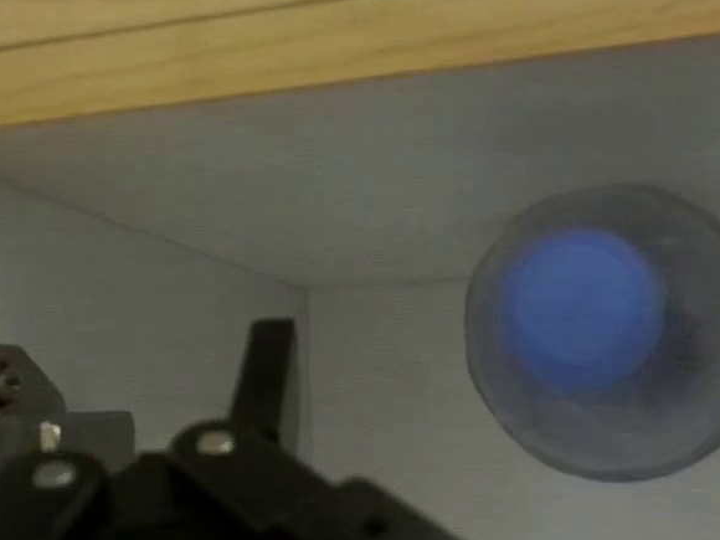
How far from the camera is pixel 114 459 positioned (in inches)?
8.69

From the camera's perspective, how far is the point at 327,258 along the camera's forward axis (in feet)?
1.17

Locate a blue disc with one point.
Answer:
(585,307)

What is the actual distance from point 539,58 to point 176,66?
6.9cm

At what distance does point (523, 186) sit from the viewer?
0.822ft

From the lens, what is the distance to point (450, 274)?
41.4 centimetres

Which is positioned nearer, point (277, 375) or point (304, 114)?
point (277, 375)

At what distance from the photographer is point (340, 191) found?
0.808 ft

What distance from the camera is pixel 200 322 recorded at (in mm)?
332

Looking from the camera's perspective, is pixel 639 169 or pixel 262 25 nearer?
pixel 262 25

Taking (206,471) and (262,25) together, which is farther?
(262,25)

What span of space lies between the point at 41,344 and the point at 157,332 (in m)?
0.06

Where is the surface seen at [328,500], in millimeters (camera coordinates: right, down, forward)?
(-3, 24, 96)

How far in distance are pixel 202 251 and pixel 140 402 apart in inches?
2.56

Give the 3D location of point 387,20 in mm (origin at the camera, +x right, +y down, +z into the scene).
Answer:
(5, -46, 166)

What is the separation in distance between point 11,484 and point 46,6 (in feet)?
0.37

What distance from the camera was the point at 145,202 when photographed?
0.25 meters

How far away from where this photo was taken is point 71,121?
18.2 cm
